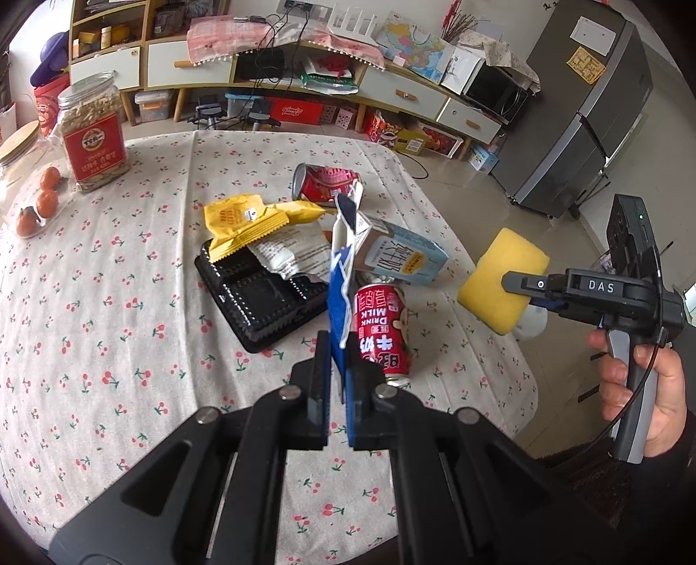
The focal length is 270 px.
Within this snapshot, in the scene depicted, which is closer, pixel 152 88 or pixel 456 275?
pixel 456 275

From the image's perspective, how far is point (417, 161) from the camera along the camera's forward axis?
1.26 m

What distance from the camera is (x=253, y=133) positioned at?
40.1 centimetres

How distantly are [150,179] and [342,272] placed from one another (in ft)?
1.07

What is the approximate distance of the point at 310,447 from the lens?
6.4 cm

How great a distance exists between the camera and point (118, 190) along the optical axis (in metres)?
0.25

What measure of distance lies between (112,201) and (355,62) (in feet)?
3.80

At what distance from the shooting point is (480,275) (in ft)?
0.70

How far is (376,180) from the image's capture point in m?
0.42

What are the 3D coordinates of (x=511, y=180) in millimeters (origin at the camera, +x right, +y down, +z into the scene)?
(1154, -611, 1417)

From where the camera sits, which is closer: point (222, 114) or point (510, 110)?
point (222, 114)

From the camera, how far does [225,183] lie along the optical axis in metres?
0.32

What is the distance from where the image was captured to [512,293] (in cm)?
19.6

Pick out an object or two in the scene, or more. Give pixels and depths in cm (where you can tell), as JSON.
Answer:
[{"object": "red label", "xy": [94, 135]}, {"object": "lidded glass jar", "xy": [18, 148]}, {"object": "yellow wrapper", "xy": [248, 222]}, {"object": "red milk can", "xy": [385, 335], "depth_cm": 21.1}, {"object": "light blue carton", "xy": [403, 257], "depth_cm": 26.5}, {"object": "flattened blue snack box", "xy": [342, 278], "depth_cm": 11.0}]

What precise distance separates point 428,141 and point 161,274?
154.0cm

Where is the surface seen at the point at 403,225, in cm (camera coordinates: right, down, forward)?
(9.7, -6.9, 37.6)

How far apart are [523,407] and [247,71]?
1290 mm

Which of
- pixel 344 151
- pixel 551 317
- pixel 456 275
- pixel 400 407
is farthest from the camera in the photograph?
pixel 551 317
